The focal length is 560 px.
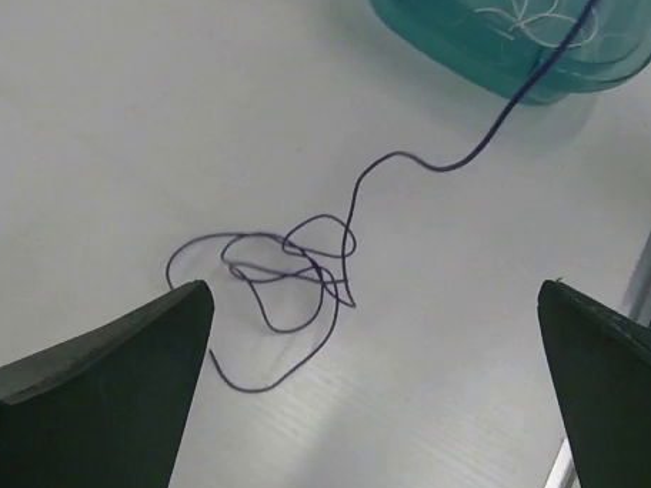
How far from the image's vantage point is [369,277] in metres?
0.38

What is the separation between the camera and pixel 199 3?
1.424 ft

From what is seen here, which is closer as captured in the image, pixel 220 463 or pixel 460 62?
pixel 220 463

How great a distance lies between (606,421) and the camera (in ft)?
0.34

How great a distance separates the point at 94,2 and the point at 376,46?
0.694 feet

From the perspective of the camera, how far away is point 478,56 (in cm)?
37.9

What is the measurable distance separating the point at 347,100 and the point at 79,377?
0.36 m

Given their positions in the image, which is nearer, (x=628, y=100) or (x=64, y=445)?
(x=64, y=445)

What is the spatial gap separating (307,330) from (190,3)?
26.5cm

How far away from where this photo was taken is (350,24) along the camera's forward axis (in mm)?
447

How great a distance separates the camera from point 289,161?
398mm

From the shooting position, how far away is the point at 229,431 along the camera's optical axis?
333 millimetres

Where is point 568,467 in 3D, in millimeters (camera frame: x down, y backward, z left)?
(146, -352, -158)

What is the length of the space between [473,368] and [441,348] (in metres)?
0.03

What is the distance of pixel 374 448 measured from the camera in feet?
1.12

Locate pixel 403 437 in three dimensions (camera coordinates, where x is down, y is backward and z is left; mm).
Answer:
(119, -345, -48)

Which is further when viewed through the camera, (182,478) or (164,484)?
(182,478)

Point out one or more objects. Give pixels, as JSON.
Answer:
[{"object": "purple wire", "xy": [297, 254]}]
